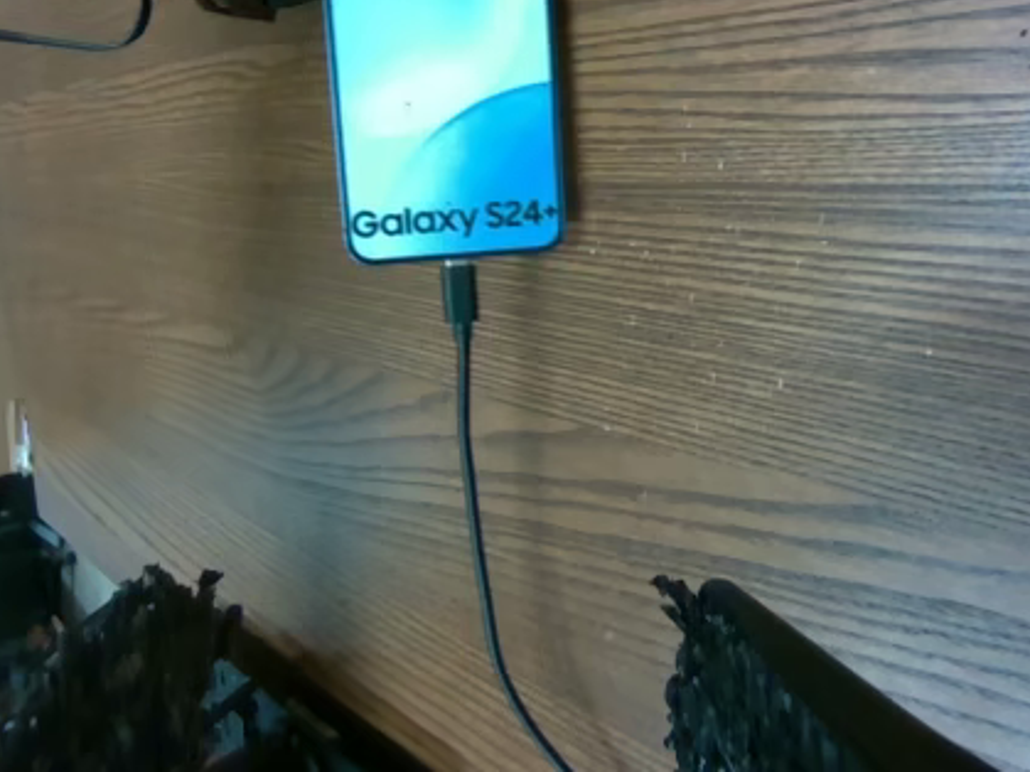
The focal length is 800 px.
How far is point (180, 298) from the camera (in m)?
0.527
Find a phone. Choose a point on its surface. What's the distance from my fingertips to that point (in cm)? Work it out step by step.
Where the fingertips would meet: at (450, 619), depth: about 9.5 cm
Phone: at (441, 18), depth: about 26.4 cm
Forward = object depth - fingertip depth = 26.4 - 9.5 = 16.9 cm
Right of the fingertips: about -0.3 cm
Down from the fingertips: about -13.7 cm
Total distance = sqrt(forward^2 + right^2 + down^2) = sqrt(16.9^2 + (-0.3)^2 + (-13.7)^2) = 21.8 cm
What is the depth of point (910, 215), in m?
0.210
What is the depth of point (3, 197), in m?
0.768
